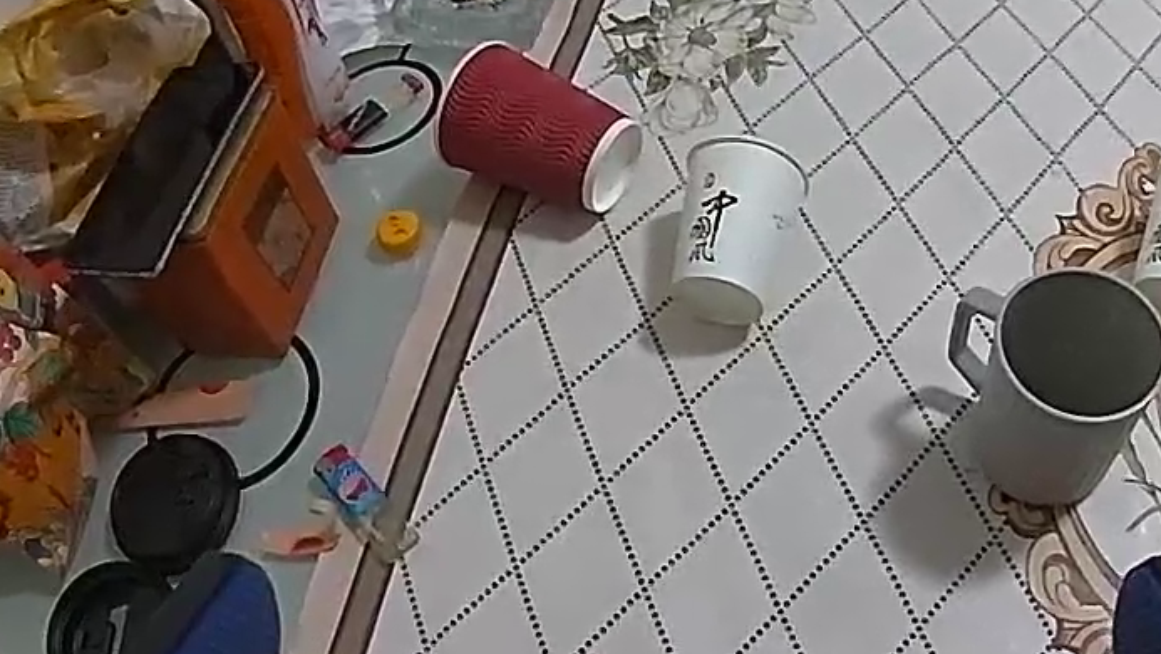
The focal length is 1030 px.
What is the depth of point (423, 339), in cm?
60.9
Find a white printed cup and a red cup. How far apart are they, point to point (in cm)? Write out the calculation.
White printed cup: pixel (741, 208), depth ≈ 57.2 cm
Red cup: pixel (516, 126), depth ≈ 62.1 cm
Gap across the image ≈ 14.4 cm
Depth gap = 62.1 - 57.2 = 4.9 cm
Straight-line distance = sqrt(gap across the image^2 + depth gap^2) = sqrt(14.4^2 + 4.9^2) = 15.2 cm
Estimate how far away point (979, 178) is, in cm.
65.0
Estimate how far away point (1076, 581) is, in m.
0.481
